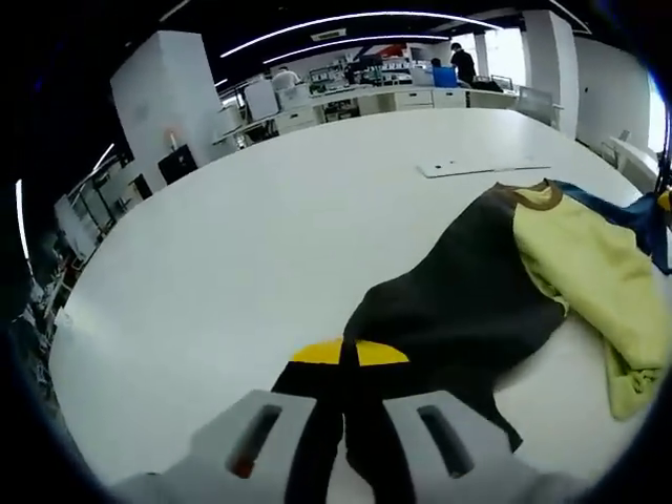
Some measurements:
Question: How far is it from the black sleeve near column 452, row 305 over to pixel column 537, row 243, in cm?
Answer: ~11 cm

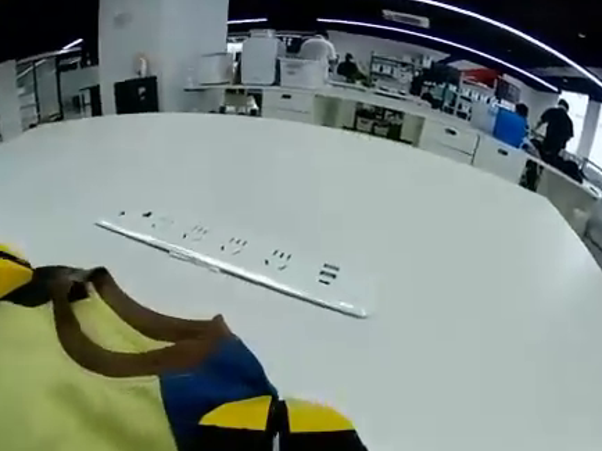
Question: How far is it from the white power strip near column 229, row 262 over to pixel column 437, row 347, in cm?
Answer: ~17 cm

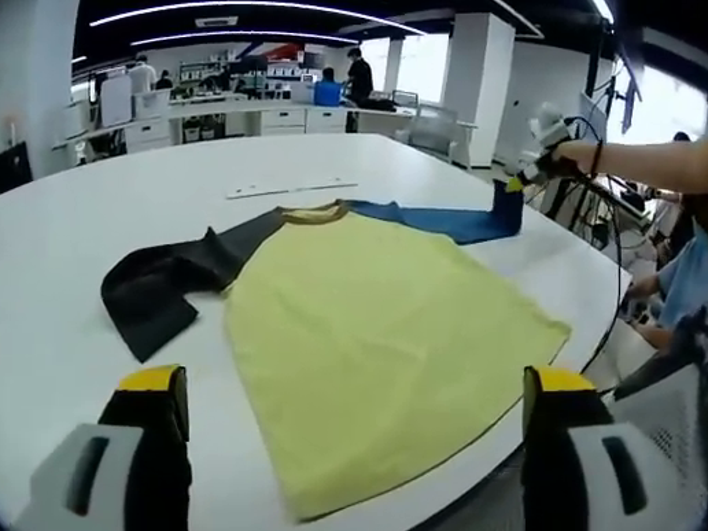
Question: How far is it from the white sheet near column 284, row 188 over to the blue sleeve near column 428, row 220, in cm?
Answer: ~30 cm

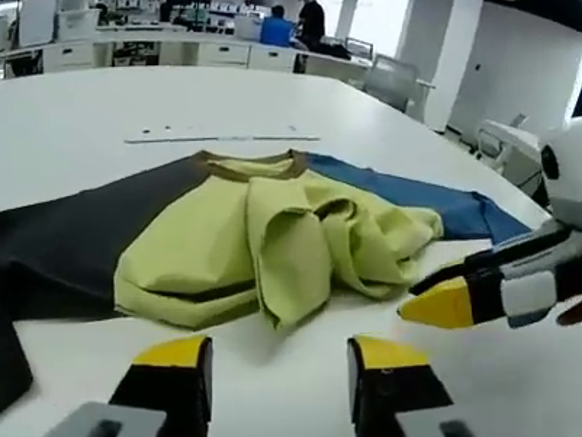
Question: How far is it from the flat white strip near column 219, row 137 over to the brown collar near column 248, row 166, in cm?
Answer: ~10 cm

